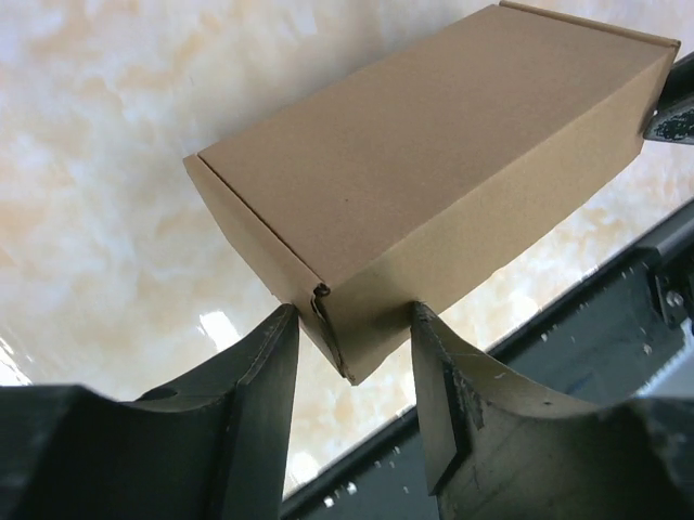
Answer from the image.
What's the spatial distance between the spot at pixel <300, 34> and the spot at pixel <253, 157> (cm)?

About 11.2 centimetres

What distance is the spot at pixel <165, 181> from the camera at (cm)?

About 21.1 centimetres

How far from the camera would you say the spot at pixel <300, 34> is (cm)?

About 22.9 centimetres

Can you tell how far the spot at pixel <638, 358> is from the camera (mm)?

About 382 millimetres

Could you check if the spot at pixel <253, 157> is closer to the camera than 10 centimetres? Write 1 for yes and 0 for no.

0

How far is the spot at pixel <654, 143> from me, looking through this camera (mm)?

About 364 millimetres

